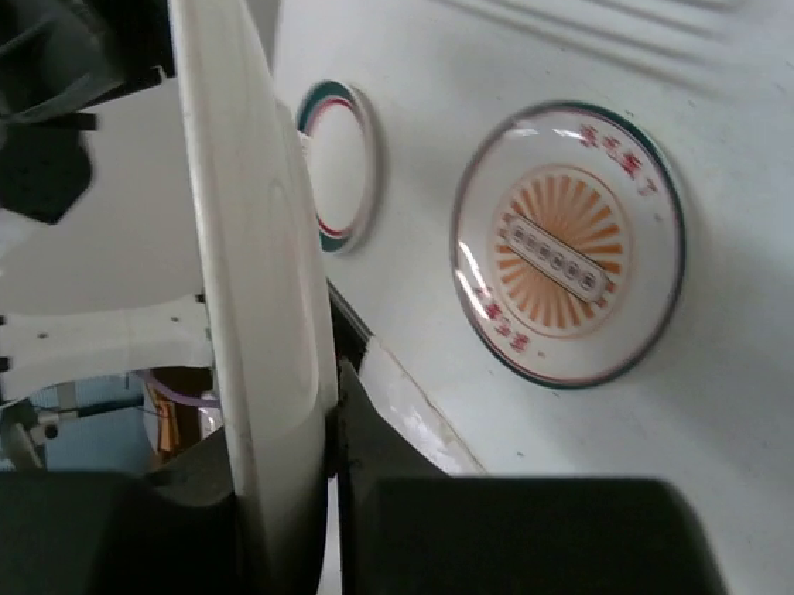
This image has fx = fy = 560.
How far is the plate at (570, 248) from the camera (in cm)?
34.8
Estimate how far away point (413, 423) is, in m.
0.534
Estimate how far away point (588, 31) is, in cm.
32.4
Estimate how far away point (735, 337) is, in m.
0.277
